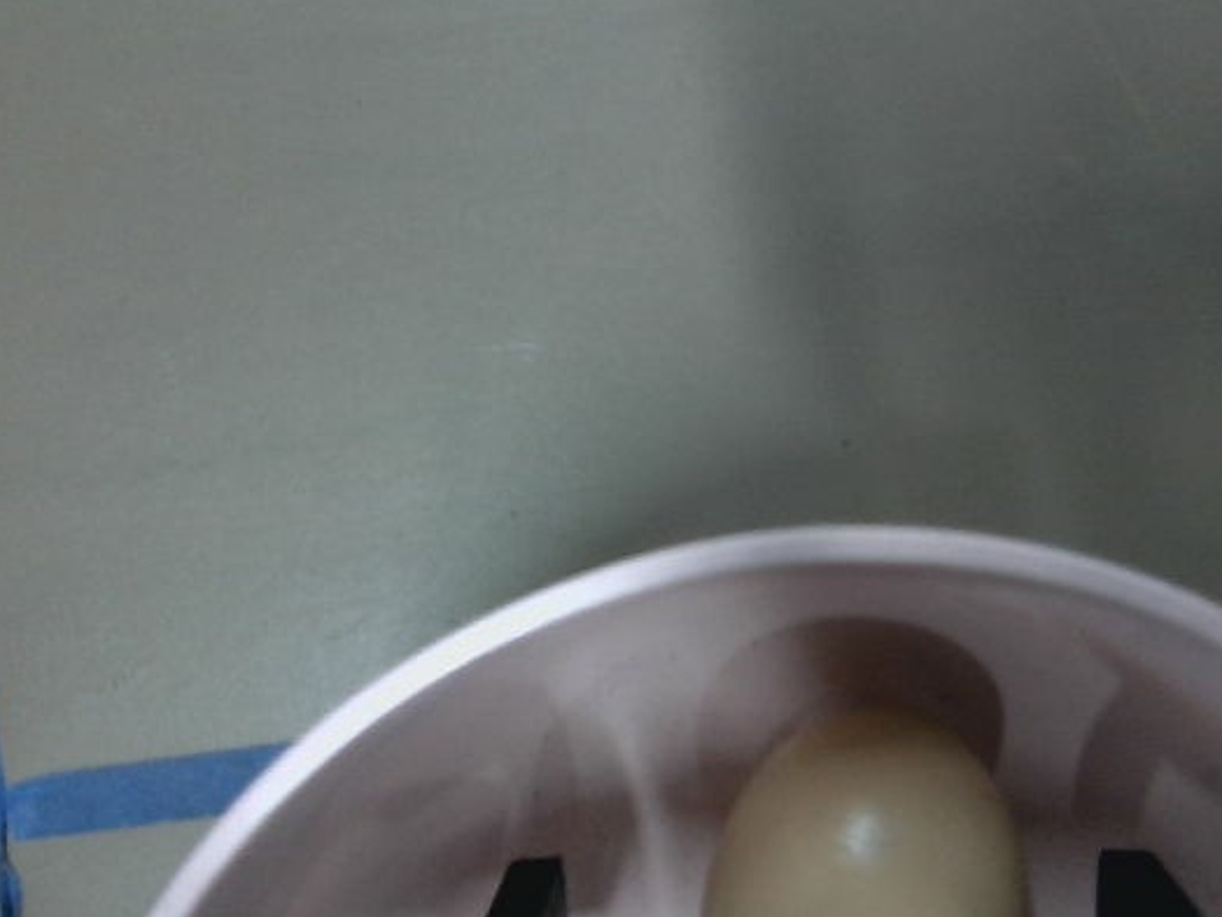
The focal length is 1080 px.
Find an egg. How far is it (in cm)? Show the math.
Position in the image: (866, 913)
Edges: (705, 890), (1024, 890)
Span in the image = 1024 - 705 = 319 px
Actual span: about 4.2 cm
Distance = focal length * actual span / span in the image = 1080 * 4.2 / 319 = 14.2 cm
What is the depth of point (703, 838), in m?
0.164
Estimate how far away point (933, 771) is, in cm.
14.0
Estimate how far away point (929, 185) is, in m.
0.167
